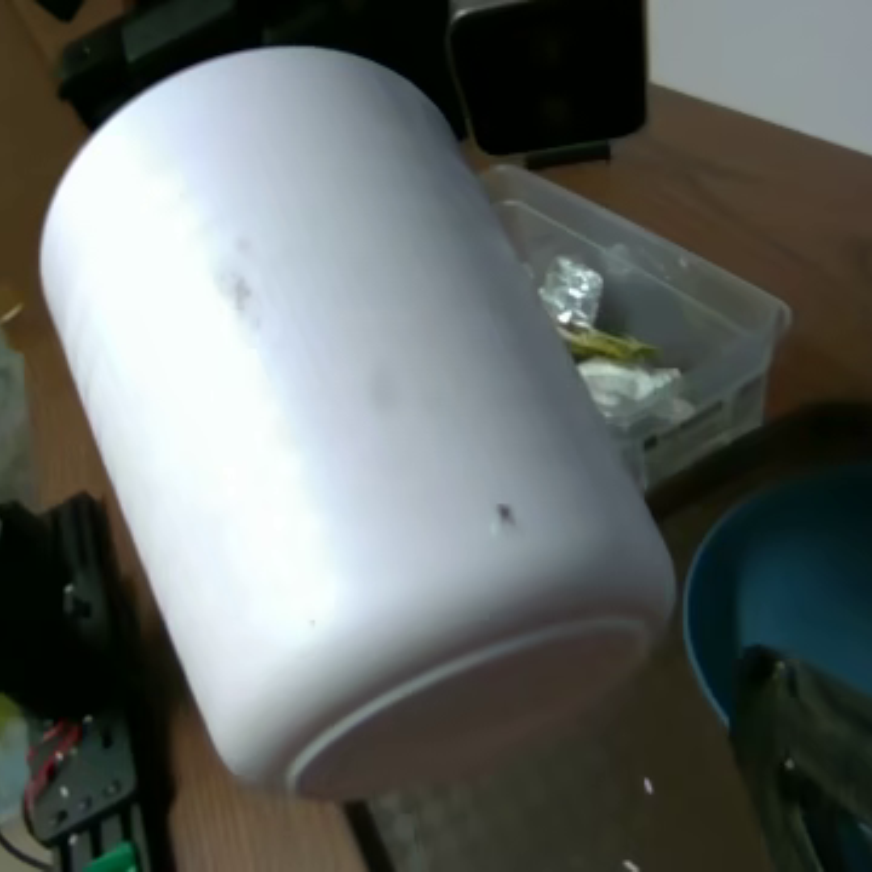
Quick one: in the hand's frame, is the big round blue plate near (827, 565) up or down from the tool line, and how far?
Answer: 170 millimetres down
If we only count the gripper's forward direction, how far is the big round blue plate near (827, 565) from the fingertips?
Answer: 286 millimetres
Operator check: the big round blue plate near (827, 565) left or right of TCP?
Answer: right
